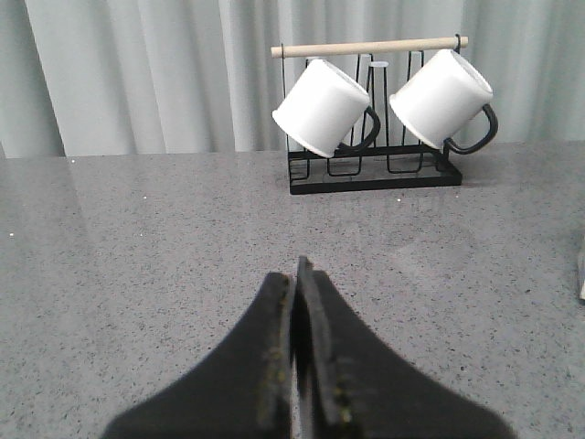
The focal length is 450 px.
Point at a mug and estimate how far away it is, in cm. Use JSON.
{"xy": [322, 107], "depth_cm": 51.5}
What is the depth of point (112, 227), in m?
0.540
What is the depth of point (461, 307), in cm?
37.7
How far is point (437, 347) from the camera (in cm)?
33.7
